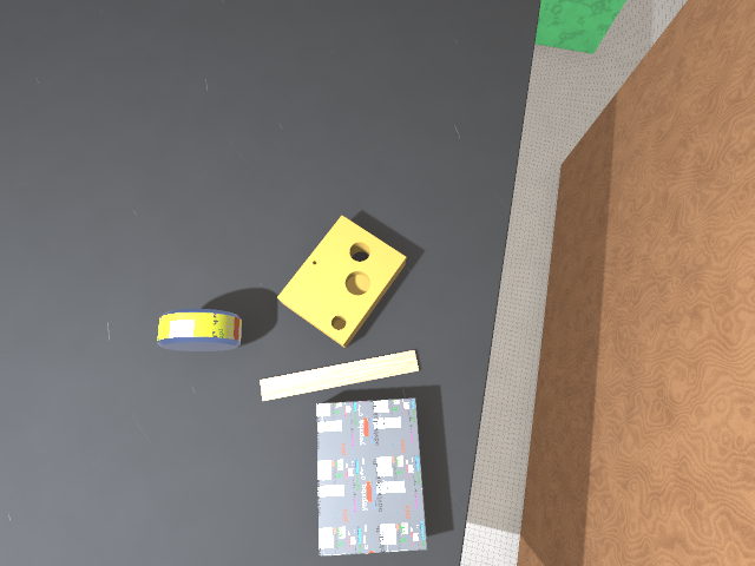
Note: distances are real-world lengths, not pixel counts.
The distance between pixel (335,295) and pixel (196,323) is 15.1 cm.
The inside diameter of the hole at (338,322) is 1.7 cm.
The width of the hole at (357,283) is 3.0 cm.
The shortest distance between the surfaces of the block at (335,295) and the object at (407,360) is 1.8 cm.
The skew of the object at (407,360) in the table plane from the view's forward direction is 80°.
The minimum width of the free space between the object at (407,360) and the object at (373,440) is 1.5 cm.
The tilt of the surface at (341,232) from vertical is 90°.
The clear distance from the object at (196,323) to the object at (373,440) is 11.0 cm.
